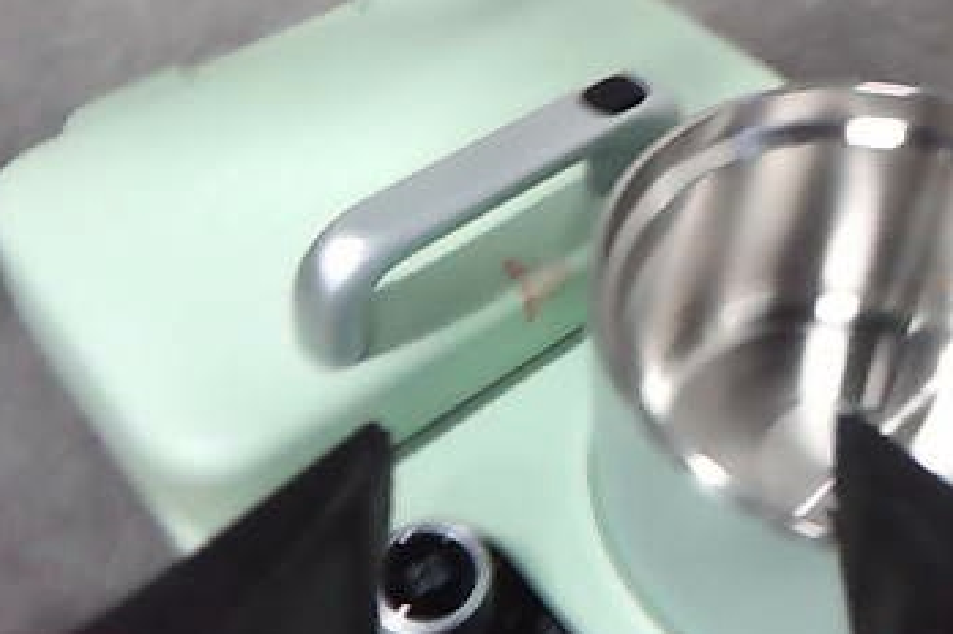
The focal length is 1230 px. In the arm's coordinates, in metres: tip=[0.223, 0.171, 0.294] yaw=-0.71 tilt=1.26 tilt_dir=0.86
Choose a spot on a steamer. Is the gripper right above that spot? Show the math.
Steamer: at (894, 337)
Spot straight below the gripper: below the picture
Gap right in the picture ≈ 0.087 m
Gap up in the picture ≈ 0.187 m
Picture right, in the arm's axes = (cos(yaw), sin(yaw)) = (cos(-0.71), sin(-0.71)) = (0.758, -0.652)
Picture up, in the arm's axes = (-sin(yaw), cos(yaw)) = (0.652, 0.758)
Move = gap right · picture right + gap up · picture up = 0.087 · (0.758, -0.652) + 0.187 · (0.652, 0.758) = (0.188, 0.085) m
Goal = tip + move = (0.223, 0.171) + (0.188, 0.085) = (0.411, 0.256) m
Length of the move = √(0.188² + 0.085²) = 0.206 m
Lined up (within 0.02 m)? 0.206 ≥ 0.02, so no
